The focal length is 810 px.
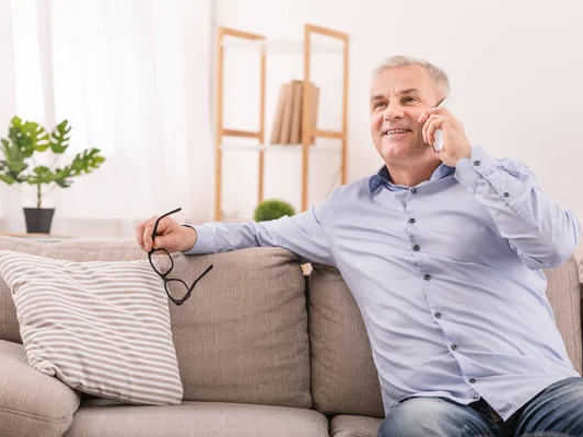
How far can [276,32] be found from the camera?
4.41 meters

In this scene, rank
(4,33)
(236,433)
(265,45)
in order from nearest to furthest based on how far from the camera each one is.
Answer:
1. (236,433)
2. (4,33)
3. (265,45)

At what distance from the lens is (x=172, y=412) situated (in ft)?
5.63

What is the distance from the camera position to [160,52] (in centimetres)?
411

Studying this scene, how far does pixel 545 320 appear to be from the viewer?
175cm

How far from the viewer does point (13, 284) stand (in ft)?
5.99

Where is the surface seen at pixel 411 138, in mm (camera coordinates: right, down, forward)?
(287, -192, 1931)

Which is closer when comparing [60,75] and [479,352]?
[479,352]

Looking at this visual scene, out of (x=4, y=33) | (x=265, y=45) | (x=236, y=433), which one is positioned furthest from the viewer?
(x=265, y=45)

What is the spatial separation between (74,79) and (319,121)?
137cm

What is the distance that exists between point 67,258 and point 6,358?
1.23 feet

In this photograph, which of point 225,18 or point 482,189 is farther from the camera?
point 225,18

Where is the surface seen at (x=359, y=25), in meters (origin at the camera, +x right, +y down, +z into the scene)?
(0.35, -1.01, 4.22)

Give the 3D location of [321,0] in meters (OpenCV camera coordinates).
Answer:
(0.16, -1.16, 4.31)

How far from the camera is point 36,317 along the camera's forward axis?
69.4 inches

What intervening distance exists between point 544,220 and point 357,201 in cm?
51

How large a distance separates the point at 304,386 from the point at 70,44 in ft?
7.73

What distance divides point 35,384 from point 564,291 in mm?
1223

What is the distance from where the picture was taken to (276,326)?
1928mm

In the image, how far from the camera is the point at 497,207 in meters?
1.63

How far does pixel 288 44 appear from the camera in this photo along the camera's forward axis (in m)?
4.01

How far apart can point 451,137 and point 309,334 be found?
62cm

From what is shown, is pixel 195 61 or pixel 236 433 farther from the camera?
pixel 195 61
